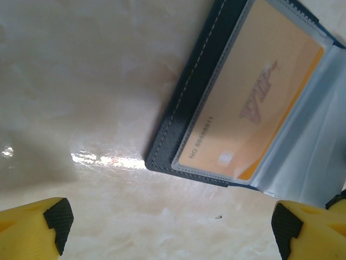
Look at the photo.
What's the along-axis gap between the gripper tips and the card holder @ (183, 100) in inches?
The forward distance from the fingertips along the gripper's pointing direction to the card holder @ (183, 100) is 1.4 inches.

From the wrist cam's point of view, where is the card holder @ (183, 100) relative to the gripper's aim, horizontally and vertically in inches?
The in-plane displacement between the gripper axis and the card holder @ (183, 100) amounts to 0.2 inches to the right and 1.5 inches up.

